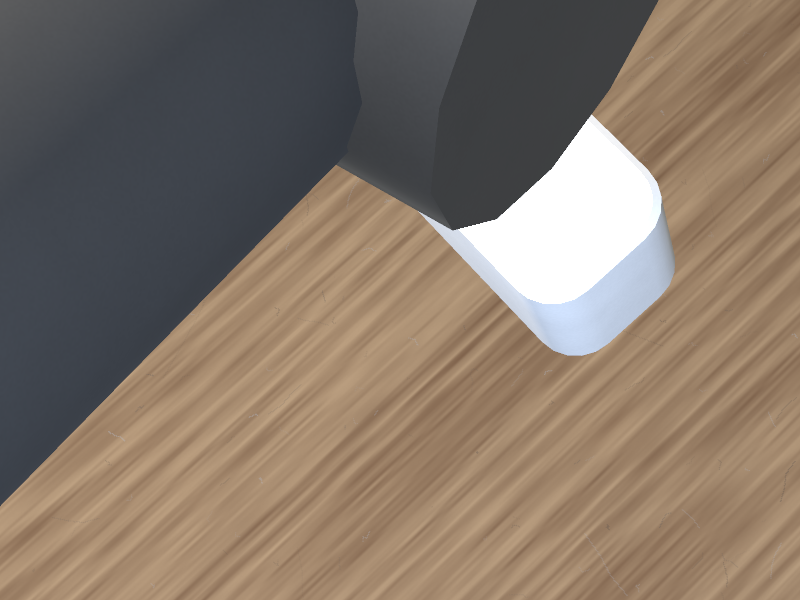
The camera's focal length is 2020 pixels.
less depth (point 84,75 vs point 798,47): Point 84,75.
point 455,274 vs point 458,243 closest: Point 458,243.
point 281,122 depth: 13 inches.
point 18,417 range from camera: 12 inches.
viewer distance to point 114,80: 12 inches.
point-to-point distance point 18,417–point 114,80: 2 inches.
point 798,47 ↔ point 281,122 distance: 33 inches.
